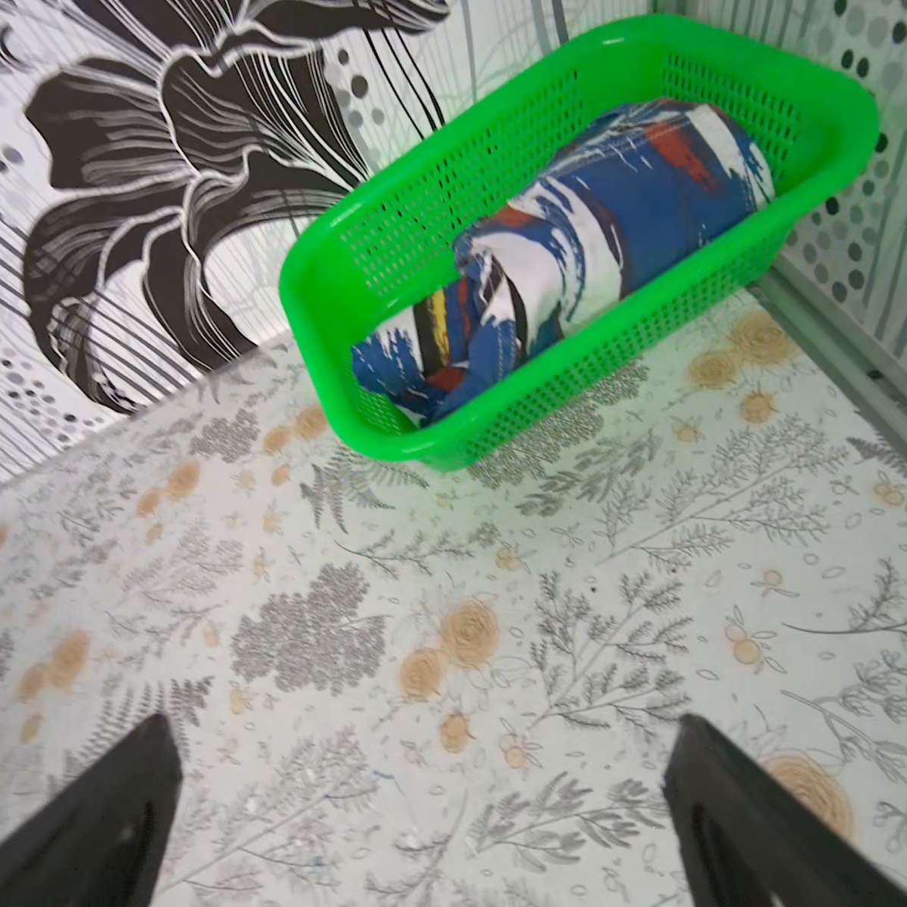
Relative to the gripper, the green plastic basket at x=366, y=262 is on the left.
The sideways correction needed to align the end effector with the cloth at x=659, y=177 is 15.6 cm right.
